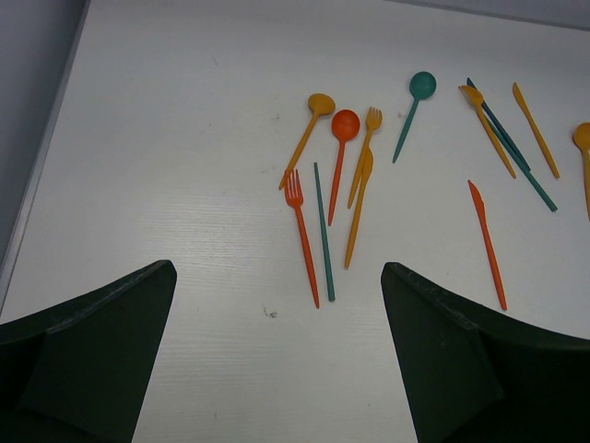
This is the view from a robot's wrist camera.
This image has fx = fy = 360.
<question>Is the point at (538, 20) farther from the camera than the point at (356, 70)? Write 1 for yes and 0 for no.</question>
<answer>1</answer>
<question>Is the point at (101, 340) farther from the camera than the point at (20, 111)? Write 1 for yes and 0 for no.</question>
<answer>0</answer>
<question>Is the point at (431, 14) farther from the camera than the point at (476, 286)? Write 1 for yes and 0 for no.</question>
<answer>1</answer>
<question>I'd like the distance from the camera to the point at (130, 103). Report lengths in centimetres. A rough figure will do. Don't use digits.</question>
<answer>Forty-eight centimetres</answer>
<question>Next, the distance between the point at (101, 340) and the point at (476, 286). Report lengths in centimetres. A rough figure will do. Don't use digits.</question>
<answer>Forty-seven centimetres</answer>
